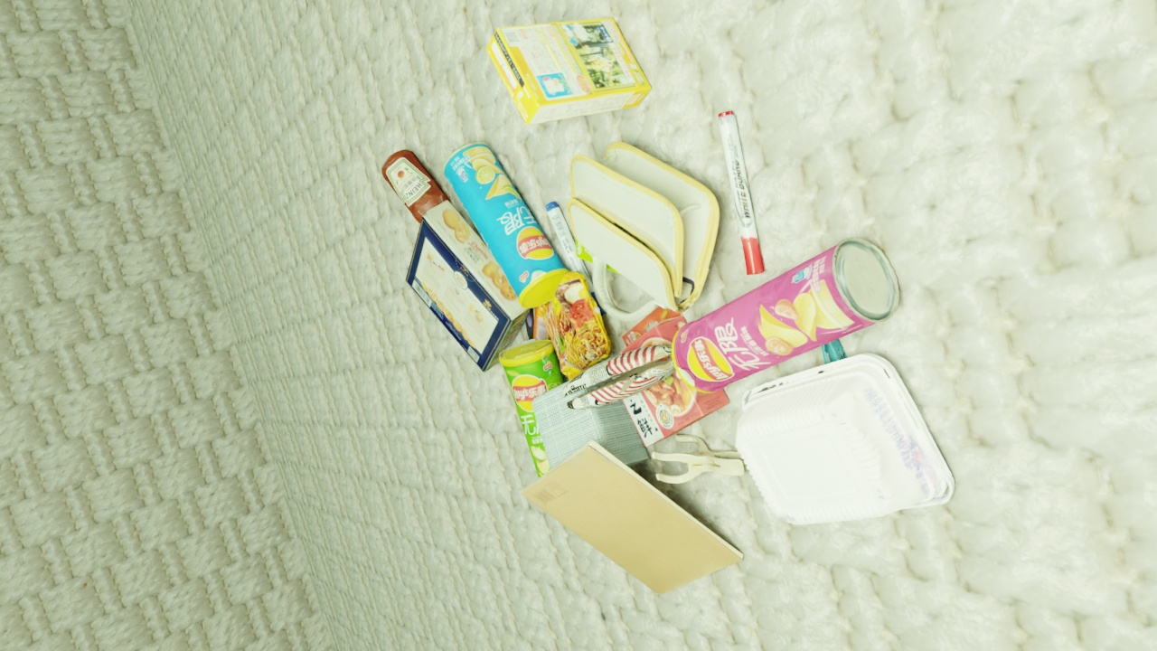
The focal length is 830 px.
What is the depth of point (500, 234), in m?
0.979
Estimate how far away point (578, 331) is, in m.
0.942
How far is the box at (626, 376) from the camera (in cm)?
84.2
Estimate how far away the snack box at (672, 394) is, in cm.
87.7
